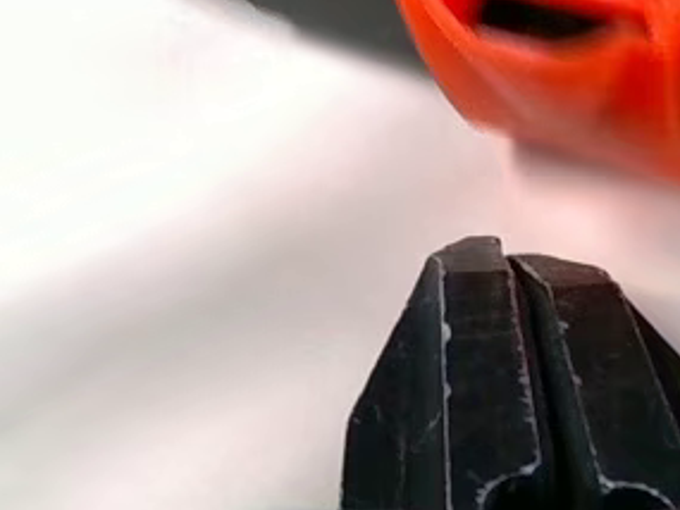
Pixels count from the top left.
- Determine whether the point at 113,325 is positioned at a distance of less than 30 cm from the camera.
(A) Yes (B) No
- A
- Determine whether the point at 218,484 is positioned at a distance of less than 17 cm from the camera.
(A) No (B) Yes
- B
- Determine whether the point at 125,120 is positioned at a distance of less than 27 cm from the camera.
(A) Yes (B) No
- A
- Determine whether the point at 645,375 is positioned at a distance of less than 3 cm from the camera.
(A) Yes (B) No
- B
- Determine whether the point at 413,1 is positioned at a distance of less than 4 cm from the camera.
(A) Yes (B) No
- B
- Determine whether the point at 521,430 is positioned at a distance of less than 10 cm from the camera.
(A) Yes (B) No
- A
